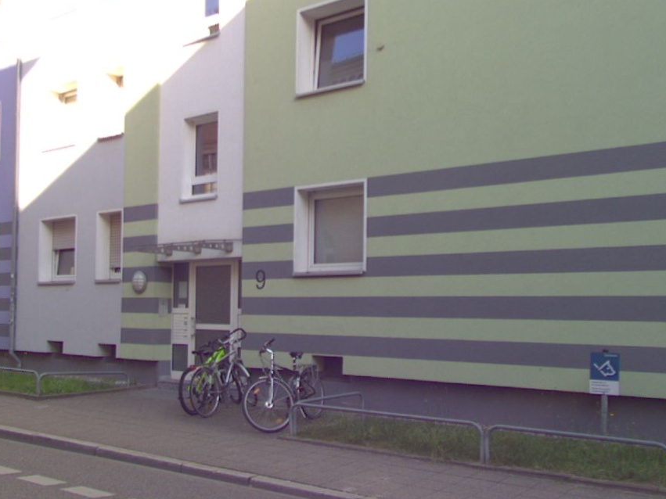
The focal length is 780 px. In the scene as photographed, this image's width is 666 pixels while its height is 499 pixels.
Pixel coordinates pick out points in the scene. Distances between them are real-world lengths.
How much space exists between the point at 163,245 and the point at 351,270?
3850mm

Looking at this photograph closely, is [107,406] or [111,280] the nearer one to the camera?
[107,406]

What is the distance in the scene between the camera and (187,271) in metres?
14.1

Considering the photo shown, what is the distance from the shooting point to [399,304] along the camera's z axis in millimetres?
11010

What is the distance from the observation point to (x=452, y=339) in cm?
1050

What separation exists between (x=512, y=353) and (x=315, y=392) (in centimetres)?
259

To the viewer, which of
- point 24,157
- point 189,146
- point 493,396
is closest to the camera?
point 493,396

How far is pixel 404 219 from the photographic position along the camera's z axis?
11053 mm

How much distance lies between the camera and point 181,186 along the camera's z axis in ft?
44.9

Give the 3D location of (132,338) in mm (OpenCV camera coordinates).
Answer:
(-3698, 1591, 14049)

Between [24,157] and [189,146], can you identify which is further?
[24,157]

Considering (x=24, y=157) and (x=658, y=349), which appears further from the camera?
(x=24, y=157)

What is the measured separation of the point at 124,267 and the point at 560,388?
8168mm

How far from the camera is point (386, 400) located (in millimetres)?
11166

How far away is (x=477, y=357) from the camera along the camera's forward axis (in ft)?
33.8

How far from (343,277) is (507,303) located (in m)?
2.46

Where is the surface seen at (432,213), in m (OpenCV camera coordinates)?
(1.31, -0.46, 10.83)

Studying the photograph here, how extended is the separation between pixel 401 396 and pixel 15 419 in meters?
5.42

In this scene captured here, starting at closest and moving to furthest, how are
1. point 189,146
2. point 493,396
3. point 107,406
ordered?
point 493,396, point 107,406, point 189,146

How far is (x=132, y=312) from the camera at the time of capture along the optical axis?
14.1 metres

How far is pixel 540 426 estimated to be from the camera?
32.6 ft

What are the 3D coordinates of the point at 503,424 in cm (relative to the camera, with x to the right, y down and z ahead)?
(215, 218, 1023)

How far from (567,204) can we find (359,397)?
3870 millimetres
